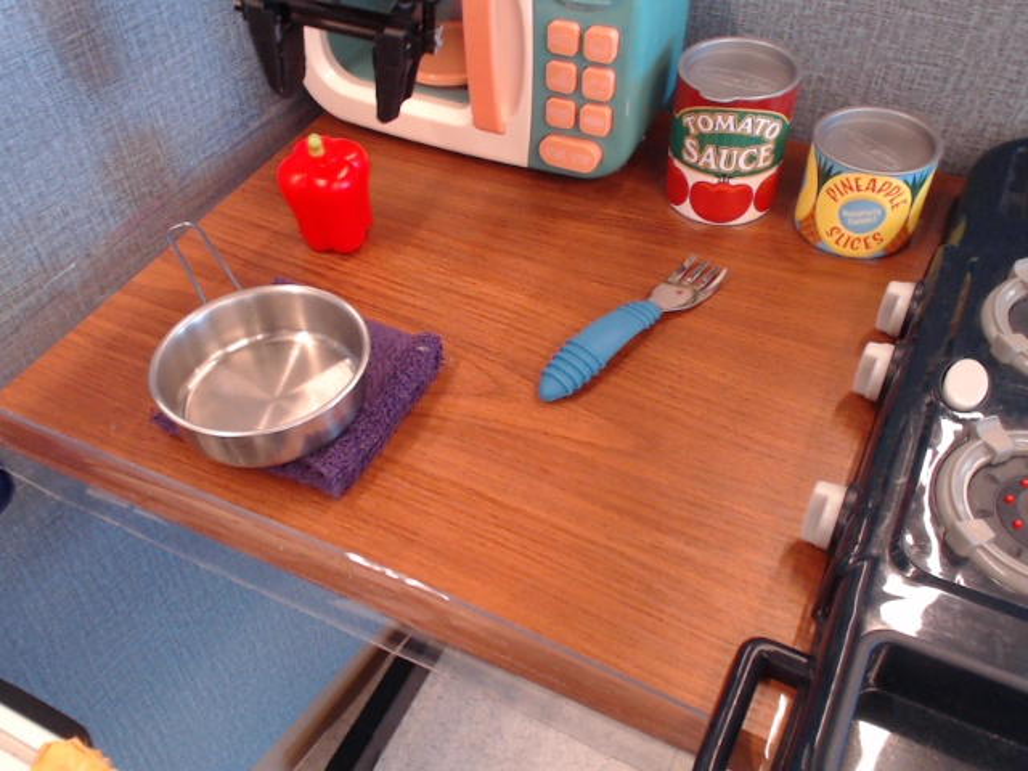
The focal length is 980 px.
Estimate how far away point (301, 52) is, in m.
0.493
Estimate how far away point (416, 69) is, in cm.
47.9
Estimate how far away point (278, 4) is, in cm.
45.6
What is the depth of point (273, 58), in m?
0.470
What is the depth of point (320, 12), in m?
0.454
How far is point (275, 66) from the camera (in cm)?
47.4
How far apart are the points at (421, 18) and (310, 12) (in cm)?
5.5
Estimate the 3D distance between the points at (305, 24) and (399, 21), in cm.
4.9
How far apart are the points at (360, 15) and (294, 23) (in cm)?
3.4
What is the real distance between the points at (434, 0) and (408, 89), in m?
0.061
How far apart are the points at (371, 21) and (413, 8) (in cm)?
2.1
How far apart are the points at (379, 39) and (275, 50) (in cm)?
5.7
